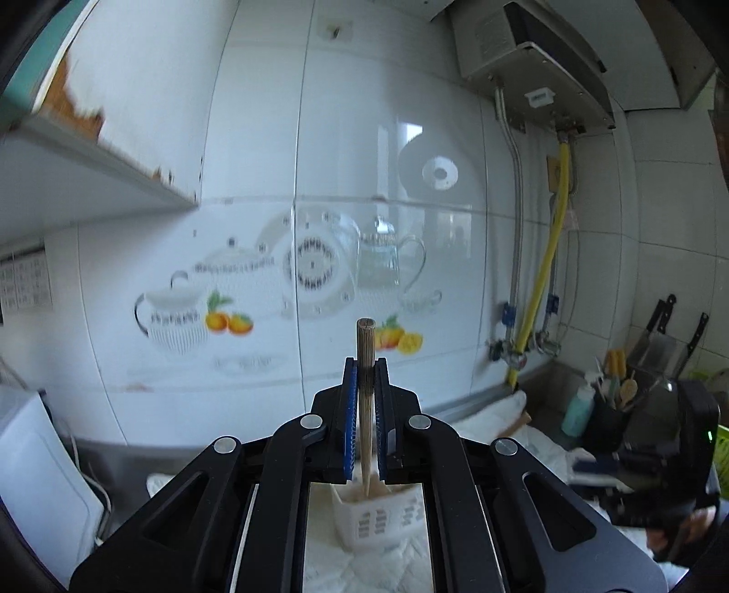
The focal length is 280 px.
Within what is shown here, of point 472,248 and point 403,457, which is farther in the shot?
point 472,248

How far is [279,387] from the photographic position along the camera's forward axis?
0.376 metres

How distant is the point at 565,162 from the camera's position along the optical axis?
39.5 cm

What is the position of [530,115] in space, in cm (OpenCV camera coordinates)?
(34.1, -37.6, 42.6)

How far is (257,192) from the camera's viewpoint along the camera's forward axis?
31.7 cm

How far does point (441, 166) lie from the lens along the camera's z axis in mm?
407

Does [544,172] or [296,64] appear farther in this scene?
[544,172]

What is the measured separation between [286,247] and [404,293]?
0.186 metres

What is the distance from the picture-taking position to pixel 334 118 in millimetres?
332

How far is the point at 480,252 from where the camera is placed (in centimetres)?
46.8

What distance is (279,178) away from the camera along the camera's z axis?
0.324 metres

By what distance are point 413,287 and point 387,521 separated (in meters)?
0.341

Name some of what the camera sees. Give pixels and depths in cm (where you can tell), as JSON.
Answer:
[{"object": "white utensil caddy", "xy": [374, 516], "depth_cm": 26.4}, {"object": "wooden chopstick", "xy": [366, 356]}]

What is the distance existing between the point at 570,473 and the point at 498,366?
296 mm

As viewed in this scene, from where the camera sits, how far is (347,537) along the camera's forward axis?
269 mm

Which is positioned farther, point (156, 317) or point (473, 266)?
point (473, 266)

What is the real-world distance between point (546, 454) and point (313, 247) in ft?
1.988

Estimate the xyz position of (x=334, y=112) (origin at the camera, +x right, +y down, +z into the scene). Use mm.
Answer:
(-46, -253, 329)
